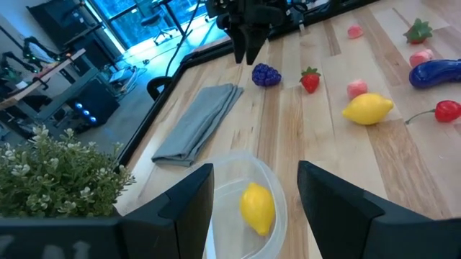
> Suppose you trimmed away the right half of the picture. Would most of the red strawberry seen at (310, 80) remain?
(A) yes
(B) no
(B) no
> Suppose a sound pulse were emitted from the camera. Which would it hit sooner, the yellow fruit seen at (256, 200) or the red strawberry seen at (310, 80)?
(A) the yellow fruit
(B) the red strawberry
(A) the yellow fruit
